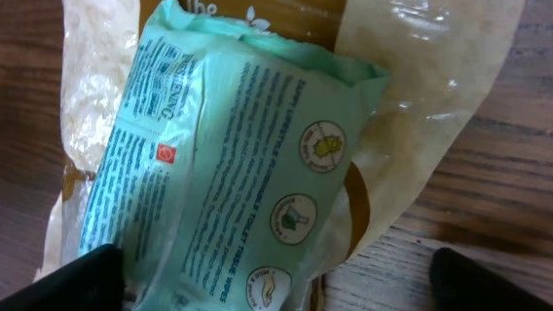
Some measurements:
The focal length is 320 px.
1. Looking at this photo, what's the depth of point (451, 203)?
Somewhere near 10.2 cm.
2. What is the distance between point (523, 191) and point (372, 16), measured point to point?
Best guess: 7.0 cm.
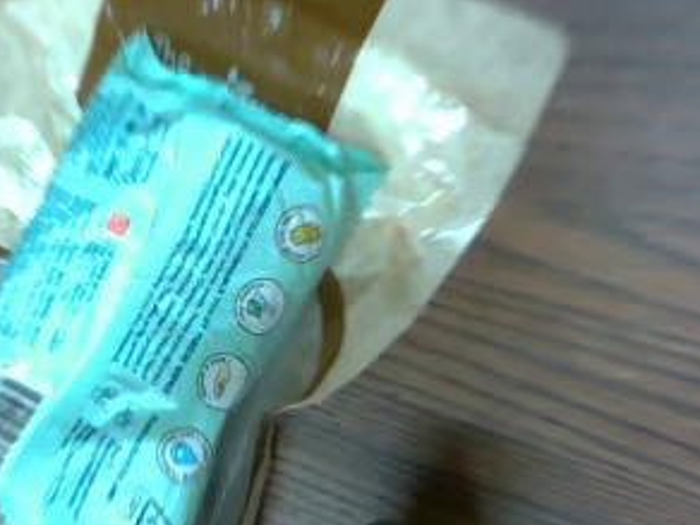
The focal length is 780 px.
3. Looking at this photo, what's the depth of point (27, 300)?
Somewhere near 18.3 cm.
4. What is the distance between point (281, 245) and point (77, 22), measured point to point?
Best guess: 8.8 cm.
